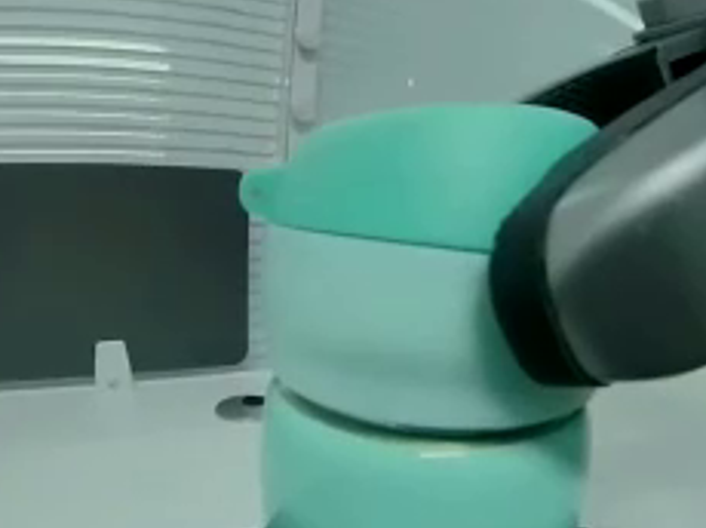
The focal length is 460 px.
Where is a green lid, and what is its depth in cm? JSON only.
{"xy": [437, 173], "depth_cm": 5.8}
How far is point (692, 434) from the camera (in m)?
0.471
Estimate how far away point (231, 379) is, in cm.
55.1
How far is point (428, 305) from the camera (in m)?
0.061
